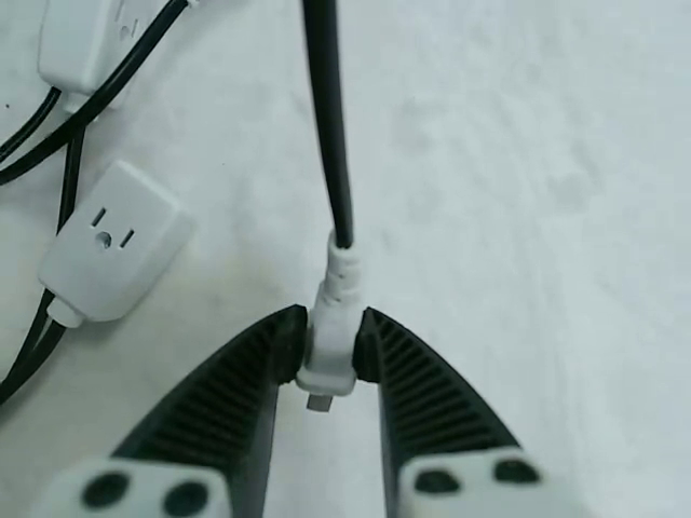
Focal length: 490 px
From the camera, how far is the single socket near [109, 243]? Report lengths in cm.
16.0 cm.

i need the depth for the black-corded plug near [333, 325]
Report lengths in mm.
126 mm.

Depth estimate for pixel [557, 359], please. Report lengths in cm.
16.8 cm.

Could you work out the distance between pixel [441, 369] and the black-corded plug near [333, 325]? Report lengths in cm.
3.3 cm.

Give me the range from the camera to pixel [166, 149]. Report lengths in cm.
18.3 cm.

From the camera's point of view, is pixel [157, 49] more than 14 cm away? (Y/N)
Y.

